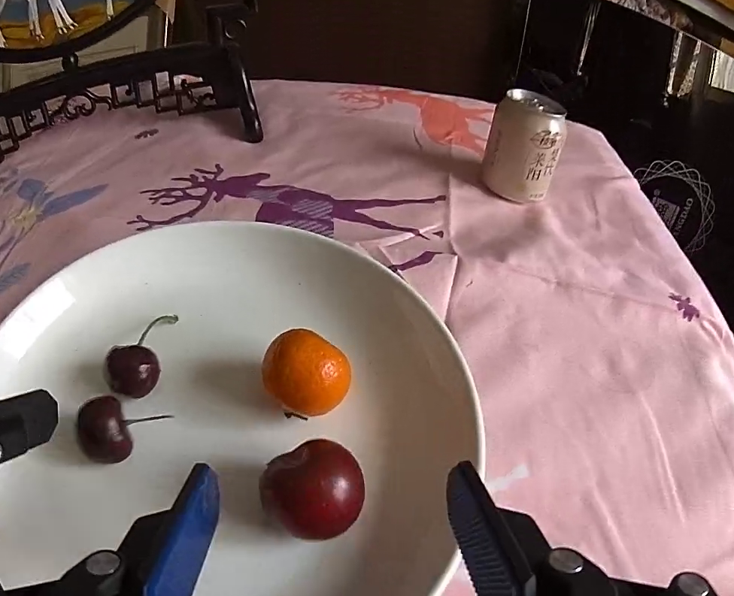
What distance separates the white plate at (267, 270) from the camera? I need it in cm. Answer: About 26.4 cm.
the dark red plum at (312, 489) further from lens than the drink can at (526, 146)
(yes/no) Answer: No.
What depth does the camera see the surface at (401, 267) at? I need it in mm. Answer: About 291 mm.
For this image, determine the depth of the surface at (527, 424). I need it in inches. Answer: About 8.8 in.
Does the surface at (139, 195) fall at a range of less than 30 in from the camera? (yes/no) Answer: Yes.
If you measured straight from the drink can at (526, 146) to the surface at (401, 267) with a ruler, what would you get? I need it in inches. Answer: About 6.5 in.
